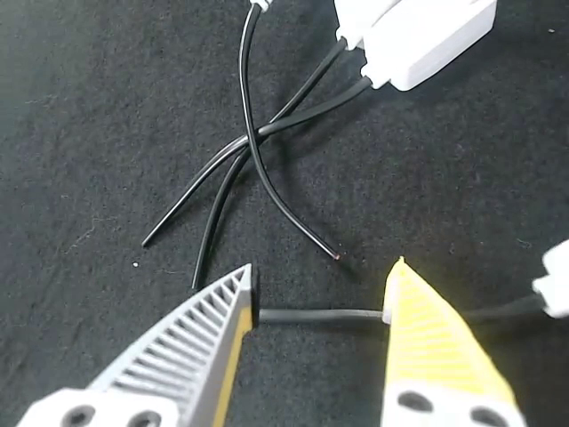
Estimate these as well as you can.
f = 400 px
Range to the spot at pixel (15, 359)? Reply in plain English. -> Approximately 0.195 meters.
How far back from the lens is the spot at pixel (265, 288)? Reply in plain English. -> Looks like 0.168 meters.
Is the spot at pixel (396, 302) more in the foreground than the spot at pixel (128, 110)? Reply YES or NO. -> YES
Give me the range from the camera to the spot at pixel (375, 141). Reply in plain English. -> It's roughly 0.175 meters from the lens.
